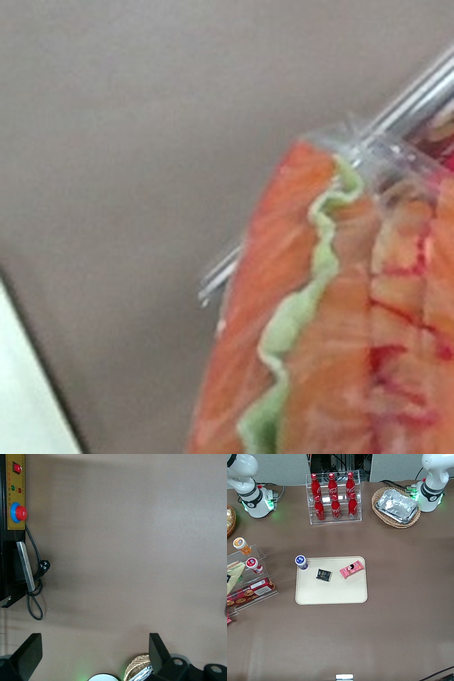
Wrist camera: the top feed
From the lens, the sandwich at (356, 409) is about 115 mm away.
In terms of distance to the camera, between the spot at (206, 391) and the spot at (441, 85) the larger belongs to the spot at (441, 85).
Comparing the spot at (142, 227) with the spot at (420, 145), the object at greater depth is the spot at (142, 227).
